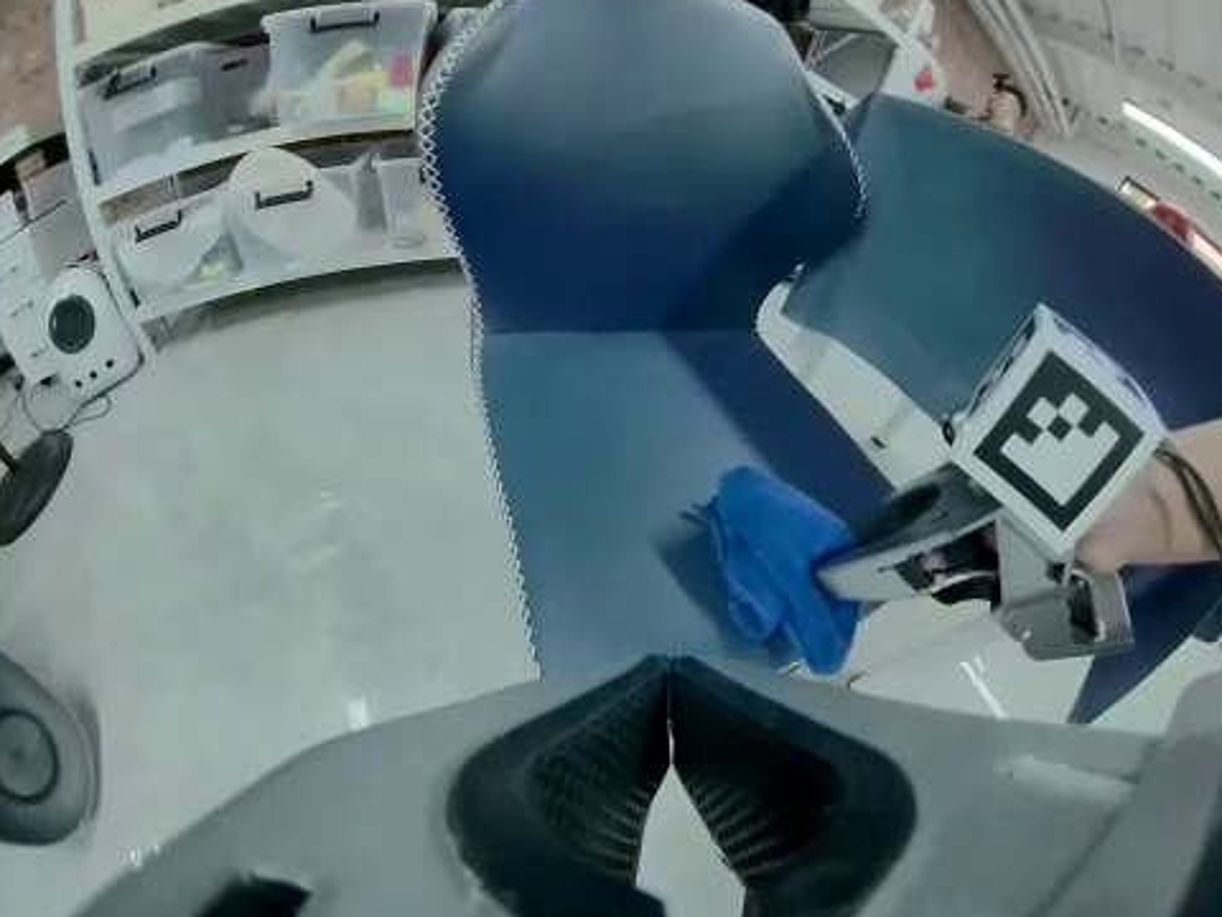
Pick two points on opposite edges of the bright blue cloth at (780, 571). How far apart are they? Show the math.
True size ≈ 10.0 cm
Edge pixels: (747, 634), (818, 502)
Size in pixels = √((818 - 747)² + (634 - 502)²) = 150 px
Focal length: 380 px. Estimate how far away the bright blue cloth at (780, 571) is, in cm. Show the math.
Depth = focal length × true size / size in pixels = 380 × 10.0 / 150 = 25.3 cm
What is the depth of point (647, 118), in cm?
27.9
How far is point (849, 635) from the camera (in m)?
0.221
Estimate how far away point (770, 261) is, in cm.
44.1
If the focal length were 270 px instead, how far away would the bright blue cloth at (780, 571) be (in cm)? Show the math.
Depth = focal length × true size / size in pixels = 270 × 10.0 / 150 = 18.0 cm
